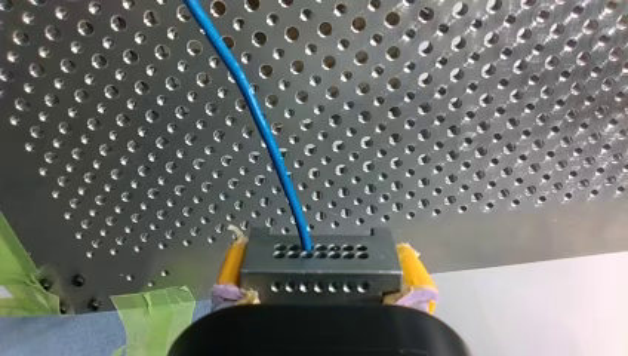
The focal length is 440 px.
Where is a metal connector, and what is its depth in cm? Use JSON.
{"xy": [319, 272], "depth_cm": 11.0}
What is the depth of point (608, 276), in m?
0.400
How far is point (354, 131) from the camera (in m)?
0.310
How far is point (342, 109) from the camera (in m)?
0.298
